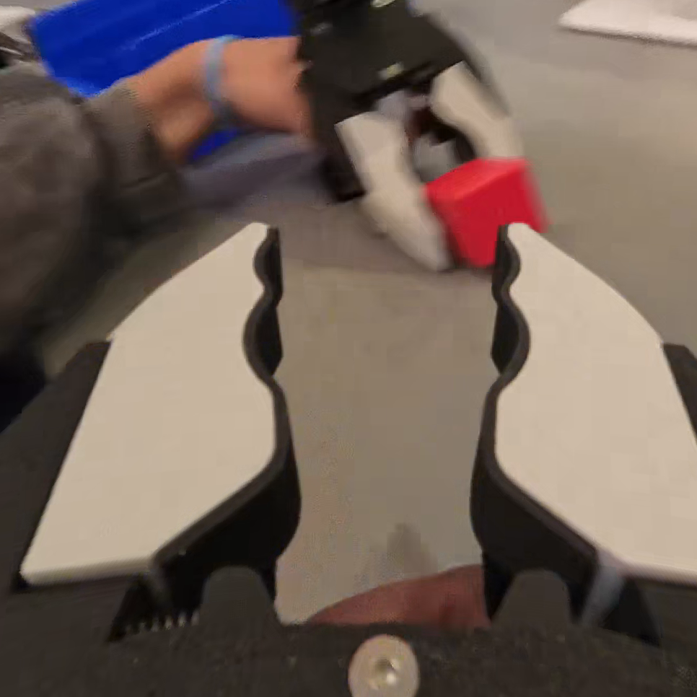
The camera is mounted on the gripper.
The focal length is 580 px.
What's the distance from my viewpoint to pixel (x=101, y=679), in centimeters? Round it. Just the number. 5
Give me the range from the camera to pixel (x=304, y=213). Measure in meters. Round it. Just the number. 0.38
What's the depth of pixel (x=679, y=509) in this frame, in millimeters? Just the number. 67
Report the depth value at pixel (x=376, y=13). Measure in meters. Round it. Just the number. 0.29
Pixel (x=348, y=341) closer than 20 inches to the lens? yep
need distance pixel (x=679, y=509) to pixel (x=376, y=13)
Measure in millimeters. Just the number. 300
